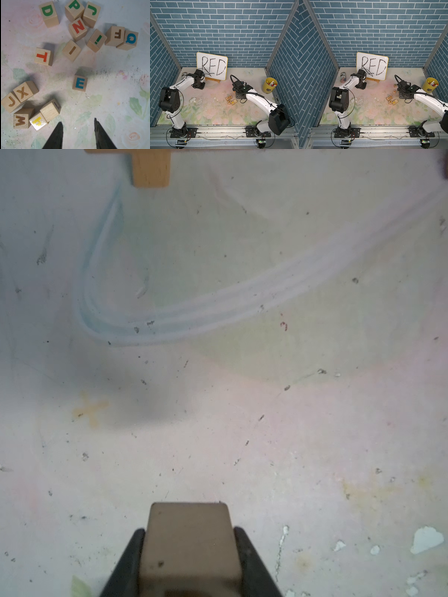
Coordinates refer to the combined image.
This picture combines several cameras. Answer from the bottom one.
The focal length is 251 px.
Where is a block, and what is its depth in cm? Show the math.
Location: (190, 549)
Endpoints: (142, 550), (236, 550)
Size in pixels = 236 − 142 = 94 px
Real size ≈ 3.0 cm
Distance = focal length × real size ÷ size in pixels = 251 × 3.0 ÷ 94 = 8.0 cm
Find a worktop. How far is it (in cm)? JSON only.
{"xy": [226, 401], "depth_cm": 15.4}
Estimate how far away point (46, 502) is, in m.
0.174
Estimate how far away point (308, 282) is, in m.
0.138
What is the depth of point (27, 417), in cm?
16.4
